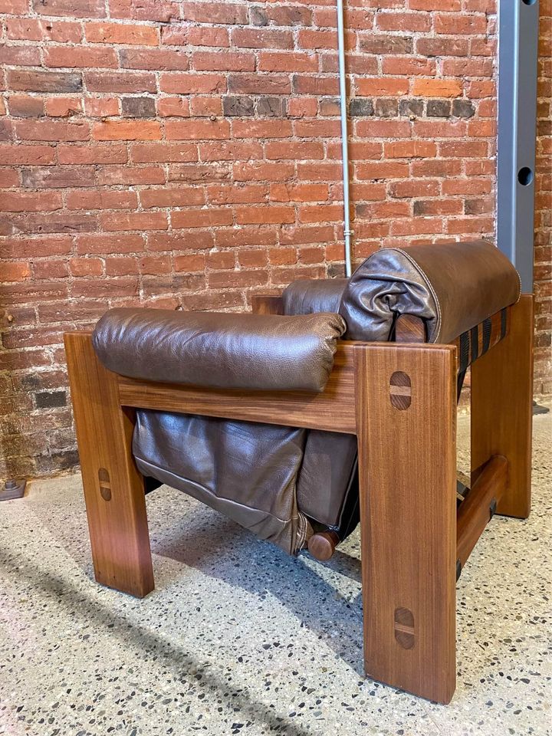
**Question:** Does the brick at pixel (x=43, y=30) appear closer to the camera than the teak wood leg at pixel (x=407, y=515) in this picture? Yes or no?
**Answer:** No.

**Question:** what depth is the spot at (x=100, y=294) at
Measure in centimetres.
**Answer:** ~260 cm.

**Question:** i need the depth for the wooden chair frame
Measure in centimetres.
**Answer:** ~143 cm.

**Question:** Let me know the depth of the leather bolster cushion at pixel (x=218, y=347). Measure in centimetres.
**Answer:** ~148 cm.

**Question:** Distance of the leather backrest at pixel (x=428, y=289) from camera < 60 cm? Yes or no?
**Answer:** No.

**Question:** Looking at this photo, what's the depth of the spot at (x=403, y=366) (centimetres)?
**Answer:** ~137 cm.

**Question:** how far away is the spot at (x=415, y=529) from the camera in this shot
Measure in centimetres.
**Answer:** ~143 cm.

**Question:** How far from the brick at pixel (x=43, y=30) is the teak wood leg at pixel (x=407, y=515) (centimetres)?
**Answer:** ~184 cm.

